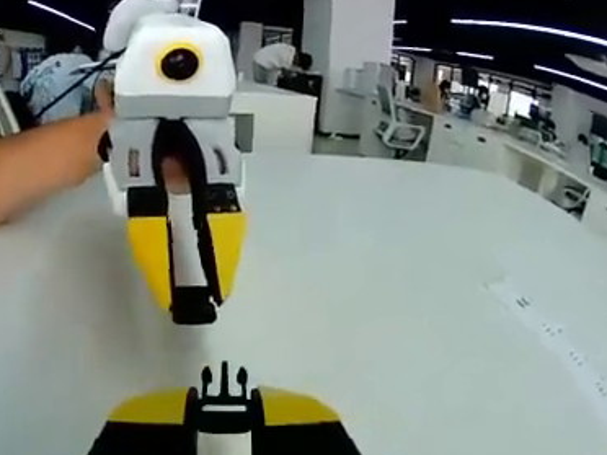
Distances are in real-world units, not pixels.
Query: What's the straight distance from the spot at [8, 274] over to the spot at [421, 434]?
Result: approx. 12.6 inches
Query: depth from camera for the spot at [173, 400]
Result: approx. 3.8 inches
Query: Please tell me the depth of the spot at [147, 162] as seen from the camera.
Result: approx. 7.5 inches
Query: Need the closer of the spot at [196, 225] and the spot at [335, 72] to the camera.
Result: the spot at [196, 225]
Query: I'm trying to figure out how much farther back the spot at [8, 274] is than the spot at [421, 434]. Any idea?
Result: approx. 1.9 inches
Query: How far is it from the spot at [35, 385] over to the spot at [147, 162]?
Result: approx. 5.8 inches
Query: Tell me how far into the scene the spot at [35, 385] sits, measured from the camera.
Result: approx. 5.2 inches
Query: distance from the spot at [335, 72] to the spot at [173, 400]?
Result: approx. 190.8 inches
